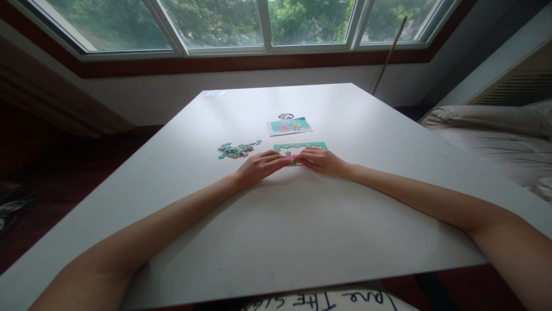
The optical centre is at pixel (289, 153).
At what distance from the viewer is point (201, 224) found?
23.6 centimetres

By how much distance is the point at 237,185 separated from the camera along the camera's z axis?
9.81 inches

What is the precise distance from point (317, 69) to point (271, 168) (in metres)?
1.621

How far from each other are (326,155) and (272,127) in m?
0.264

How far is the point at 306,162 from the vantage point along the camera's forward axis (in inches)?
11.21

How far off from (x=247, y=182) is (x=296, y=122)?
0.335 meters

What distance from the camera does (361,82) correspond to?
143.5 cm

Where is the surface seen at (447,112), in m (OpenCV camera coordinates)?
(1.276, -0.438, 1.074)

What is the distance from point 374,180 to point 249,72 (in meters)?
1.662

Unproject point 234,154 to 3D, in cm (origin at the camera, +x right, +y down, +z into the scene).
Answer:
(-15.3, 0.8, 36.5)

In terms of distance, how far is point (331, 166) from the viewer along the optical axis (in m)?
0.270

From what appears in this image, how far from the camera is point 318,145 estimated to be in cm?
38.9

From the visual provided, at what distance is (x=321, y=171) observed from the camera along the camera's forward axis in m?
0.278

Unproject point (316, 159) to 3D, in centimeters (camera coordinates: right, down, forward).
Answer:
(5.4, 2.0, 27.2)

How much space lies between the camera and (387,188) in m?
0.248

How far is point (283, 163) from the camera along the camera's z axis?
10.81 inches

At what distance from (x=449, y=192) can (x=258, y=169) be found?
1.070 ft
